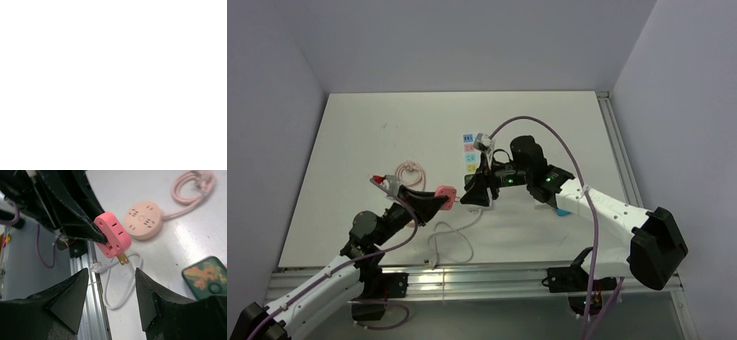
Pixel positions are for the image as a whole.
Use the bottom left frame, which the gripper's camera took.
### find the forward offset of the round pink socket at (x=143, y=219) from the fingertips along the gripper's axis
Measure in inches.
8.3in

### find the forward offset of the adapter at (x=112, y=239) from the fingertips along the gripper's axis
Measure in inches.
1.8in

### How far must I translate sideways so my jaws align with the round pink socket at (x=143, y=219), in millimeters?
right: 73mm

